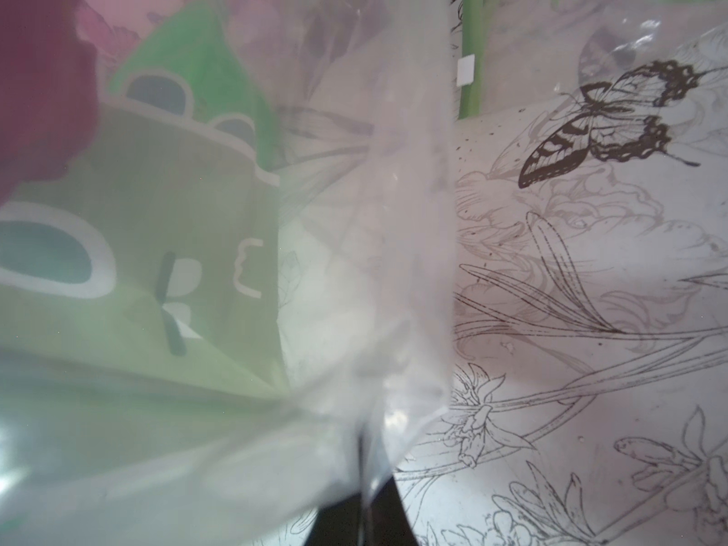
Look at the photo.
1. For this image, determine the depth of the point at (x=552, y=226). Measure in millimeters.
The camera is 152 mm from the point at (x=552, y=226).
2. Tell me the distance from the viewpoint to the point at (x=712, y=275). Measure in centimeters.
The depth is 12 cm.
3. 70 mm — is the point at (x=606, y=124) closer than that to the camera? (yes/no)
No.
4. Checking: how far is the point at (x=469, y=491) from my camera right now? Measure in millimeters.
Close to 140 mm.
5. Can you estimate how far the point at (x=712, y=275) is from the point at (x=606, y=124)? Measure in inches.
Straight line: 3 in.
